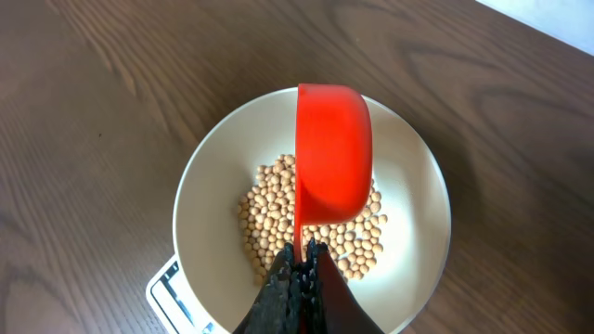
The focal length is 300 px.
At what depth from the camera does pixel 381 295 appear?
192mm

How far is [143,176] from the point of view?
0.323m

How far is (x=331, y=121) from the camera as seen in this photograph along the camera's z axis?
0.326ft

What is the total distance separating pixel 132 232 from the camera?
30.2cm

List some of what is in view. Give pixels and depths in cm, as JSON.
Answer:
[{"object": "glossy red scoop", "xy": [331, 152], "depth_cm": 9.6}]

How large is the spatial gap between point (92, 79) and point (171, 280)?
0.287 meters

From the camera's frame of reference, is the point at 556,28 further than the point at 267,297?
Yes

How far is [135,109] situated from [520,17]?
442 mm

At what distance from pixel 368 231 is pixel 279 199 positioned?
73 millimetres

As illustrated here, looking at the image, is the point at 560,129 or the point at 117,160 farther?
the point at 117,160

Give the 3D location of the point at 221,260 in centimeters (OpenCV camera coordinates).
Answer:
(-5.1, 6.7, 21.1)

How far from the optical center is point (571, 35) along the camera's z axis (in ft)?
0.980

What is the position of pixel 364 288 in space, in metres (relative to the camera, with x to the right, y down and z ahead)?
(0.049, 0.086, 0.210)

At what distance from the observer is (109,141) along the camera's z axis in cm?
34.6

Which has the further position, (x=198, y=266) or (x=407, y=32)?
(x=407, y=32)

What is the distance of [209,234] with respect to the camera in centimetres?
21.4

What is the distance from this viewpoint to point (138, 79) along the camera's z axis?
1.222 feet

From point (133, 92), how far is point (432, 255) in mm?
366
